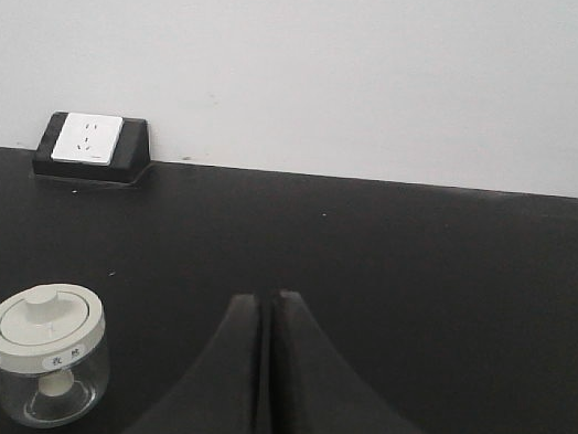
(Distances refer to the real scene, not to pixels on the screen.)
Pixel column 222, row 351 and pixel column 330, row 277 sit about 0.523 m from each other.
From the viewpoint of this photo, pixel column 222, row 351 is 0.092 m away.
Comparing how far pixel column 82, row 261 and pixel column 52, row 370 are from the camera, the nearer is pixel column 52, row 370.
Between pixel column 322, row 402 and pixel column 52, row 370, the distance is 0.345 m.
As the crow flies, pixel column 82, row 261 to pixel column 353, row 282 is 0.302 m.
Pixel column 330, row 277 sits 0.609 m from the camera.
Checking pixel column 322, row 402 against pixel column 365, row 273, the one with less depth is pixel column 322, row 402.
